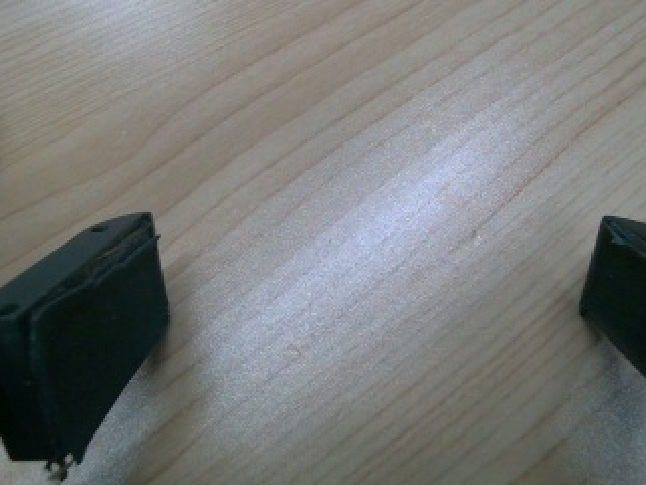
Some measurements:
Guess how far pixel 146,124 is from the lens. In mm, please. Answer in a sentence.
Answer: The camera is 118 mm from pixel 146,124.
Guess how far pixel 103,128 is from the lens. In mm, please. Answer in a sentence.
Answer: The camera is 118 mm from pixel 103,128.
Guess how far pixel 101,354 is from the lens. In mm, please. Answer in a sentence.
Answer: The camera is 69 mm from pixel 101,354.
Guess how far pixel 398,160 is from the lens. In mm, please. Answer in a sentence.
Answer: The camera is 112 mm from pixel 398,160.
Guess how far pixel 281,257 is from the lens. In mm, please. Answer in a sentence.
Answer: The camera is 103 mm from pixel 281,257.
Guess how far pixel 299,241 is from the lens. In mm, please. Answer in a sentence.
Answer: The camera is 104 mm from pixel 299,241.
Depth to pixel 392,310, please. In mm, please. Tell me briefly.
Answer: 97 mm or so.
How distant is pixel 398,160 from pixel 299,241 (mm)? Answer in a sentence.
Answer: That's roughly 33 mm.
